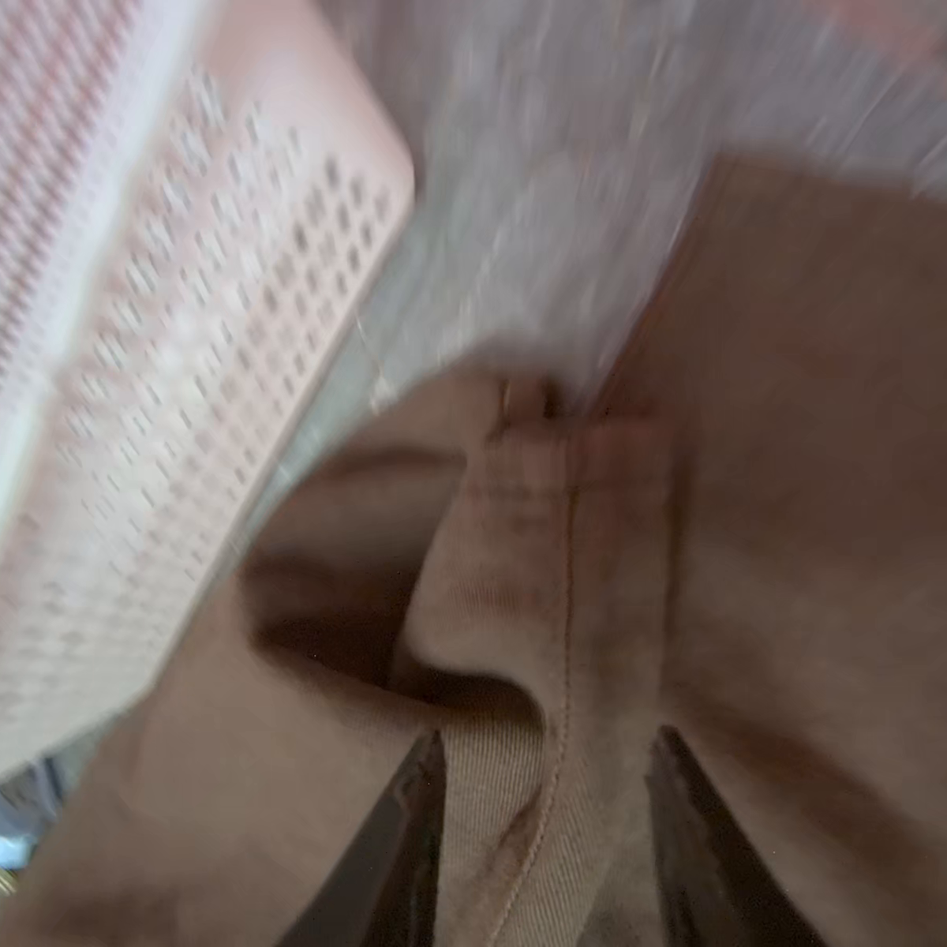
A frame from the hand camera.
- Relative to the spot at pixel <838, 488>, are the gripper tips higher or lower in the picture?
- lower
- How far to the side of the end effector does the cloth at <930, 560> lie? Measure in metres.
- 0.09 m right
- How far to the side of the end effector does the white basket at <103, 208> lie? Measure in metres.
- 0.08 m left
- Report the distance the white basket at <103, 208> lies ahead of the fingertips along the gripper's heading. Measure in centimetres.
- 5 cm
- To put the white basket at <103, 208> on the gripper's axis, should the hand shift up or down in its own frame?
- up
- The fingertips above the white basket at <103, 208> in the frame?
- no
